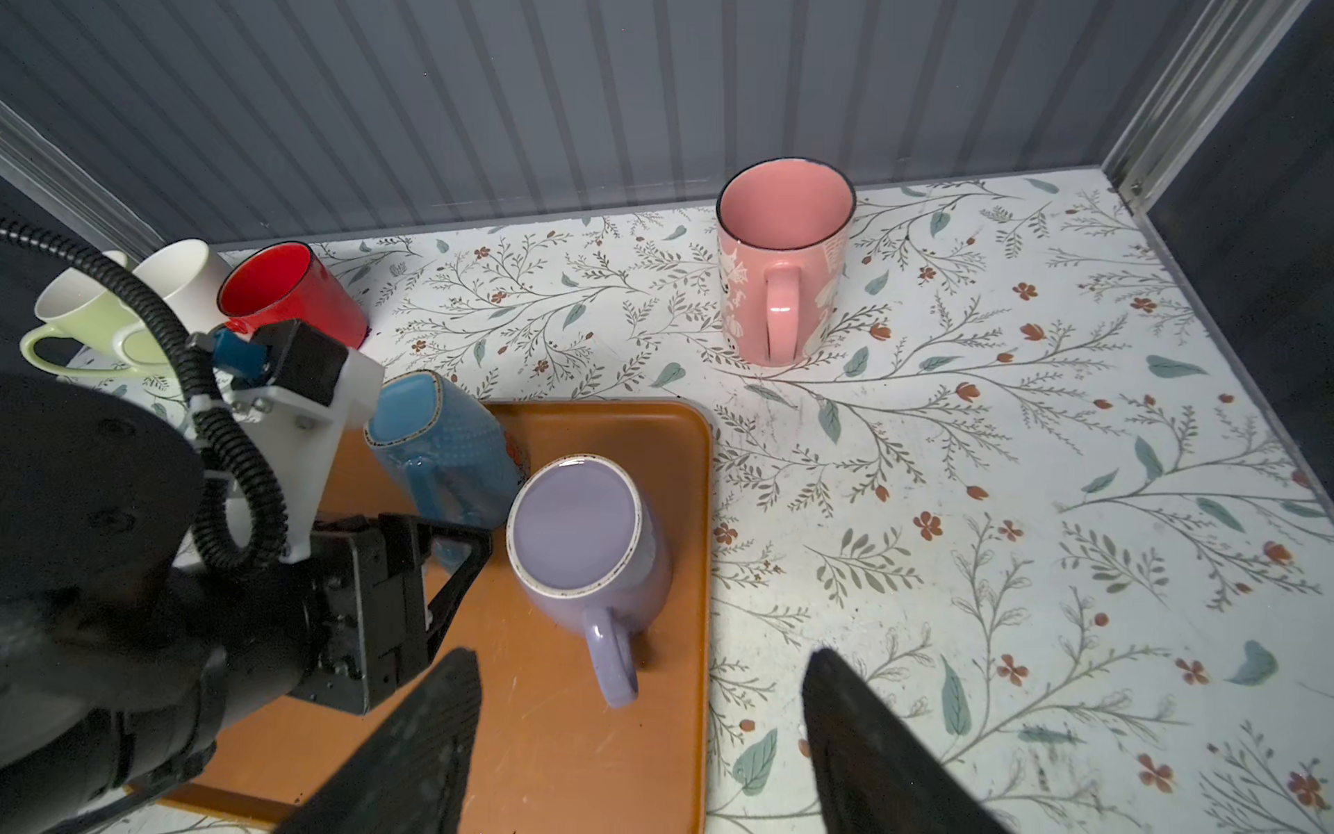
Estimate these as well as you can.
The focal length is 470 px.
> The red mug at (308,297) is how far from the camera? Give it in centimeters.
about 41.5 centimeters
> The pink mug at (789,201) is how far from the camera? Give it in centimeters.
about 33.8 centimeters
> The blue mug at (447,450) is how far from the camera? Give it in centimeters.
about 28.3 centimeters
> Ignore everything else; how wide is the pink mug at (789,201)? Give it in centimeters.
about 7.8 centimeters
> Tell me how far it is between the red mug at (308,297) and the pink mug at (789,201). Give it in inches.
about 16.2 inches
